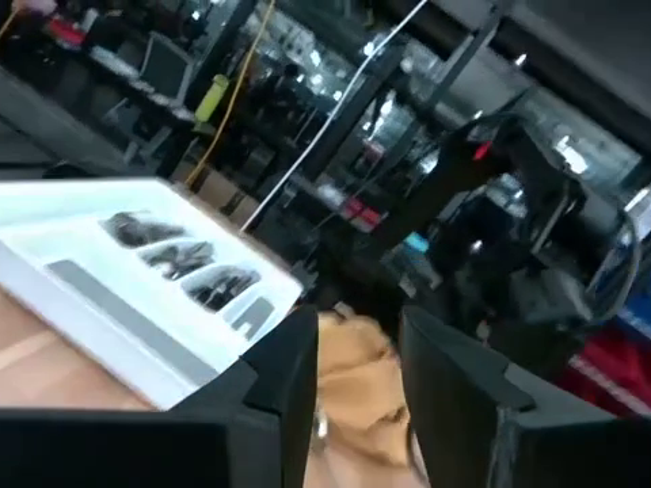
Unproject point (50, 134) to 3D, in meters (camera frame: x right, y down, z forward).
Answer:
(-1.981, -0.786, 3.064)

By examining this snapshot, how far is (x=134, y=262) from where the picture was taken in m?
0.463

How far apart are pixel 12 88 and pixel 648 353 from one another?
4.705 m

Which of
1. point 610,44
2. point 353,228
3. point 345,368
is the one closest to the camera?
point 345,368

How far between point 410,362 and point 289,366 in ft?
0.102

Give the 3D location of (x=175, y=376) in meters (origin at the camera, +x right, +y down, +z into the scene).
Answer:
(-0.120, 0.106, 0.345)

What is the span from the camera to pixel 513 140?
54.3 cm

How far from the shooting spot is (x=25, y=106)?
127.11 inches

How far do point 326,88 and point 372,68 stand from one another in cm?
252.7

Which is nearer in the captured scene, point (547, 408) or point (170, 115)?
point (547, 408)

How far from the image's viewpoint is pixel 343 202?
1183 mm

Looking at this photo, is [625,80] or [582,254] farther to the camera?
[625,80]

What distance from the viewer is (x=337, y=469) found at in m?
0.446

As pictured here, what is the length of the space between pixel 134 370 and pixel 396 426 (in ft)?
1.035

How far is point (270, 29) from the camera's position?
3439mm

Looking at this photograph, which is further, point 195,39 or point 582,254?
point 195,39

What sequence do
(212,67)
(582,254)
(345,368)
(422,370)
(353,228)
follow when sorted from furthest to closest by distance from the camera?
(212,67) → (353,228) → (345,368) → (582,254) → (422,370)

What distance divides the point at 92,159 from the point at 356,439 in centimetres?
334.4

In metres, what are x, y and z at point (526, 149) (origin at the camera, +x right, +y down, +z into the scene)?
(0.228, -0.107, 0.509)

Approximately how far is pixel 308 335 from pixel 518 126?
0.540 metres

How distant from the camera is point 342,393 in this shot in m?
0.499

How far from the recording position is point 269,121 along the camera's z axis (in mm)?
3541

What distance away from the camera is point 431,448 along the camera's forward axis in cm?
8.1
